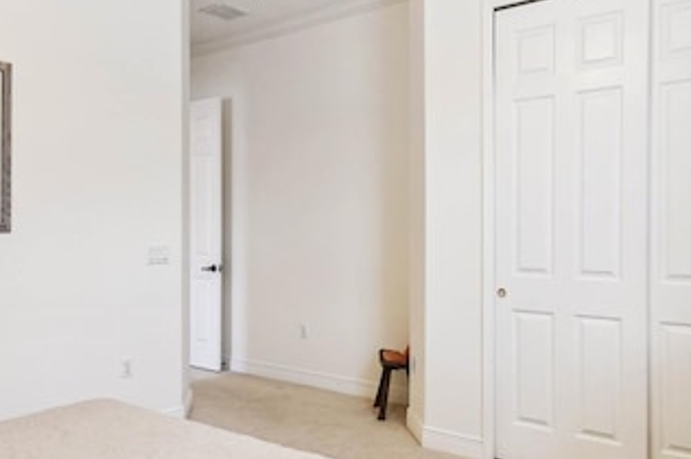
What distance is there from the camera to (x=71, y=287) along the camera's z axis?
315 centimetres

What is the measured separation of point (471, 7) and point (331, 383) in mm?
2722

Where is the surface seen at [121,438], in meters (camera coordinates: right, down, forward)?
(-0.64, 0.60, 1.74)

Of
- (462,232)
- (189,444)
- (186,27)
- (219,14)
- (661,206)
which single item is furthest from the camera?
(219,14)

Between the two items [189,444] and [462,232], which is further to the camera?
[462,232]

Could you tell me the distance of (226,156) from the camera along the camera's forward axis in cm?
514

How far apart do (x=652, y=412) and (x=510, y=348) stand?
672mm

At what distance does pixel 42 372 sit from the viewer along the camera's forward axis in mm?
3007

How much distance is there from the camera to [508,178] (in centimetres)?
308

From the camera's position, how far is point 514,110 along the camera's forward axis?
10.1ft

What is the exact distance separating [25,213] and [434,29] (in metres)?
2.27

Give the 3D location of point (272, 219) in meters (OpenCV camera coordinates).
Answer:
(-0.58, -0.07, 4.86)

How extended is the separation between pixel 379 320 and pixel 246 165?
68.3 inches

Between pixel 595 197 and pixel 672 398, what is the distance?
0.93 meters

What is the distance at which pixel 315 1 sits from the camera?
14.1 feet

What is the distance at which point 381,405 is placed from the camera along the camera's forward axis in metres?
3.83

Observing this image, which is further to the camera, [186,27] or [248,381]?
[248,381]

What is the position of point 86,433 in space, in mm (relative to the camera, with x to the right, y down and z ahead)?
(-757, 598, 1781)

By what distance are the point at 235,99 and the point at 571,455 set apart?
3624 mm

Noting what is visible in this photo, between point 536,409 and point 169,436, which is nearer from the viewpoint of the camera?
point 169,436

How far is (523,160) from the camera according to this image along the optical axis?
3.05 meters

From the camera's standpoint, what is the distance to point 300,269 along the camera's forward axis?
468 centimetres

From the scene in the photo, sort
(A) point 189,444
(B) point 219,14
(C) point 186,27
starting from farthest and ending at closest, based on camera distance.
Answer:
1. (B) point 219,14
2. (C) point 186,27
3. (A) point 189,444
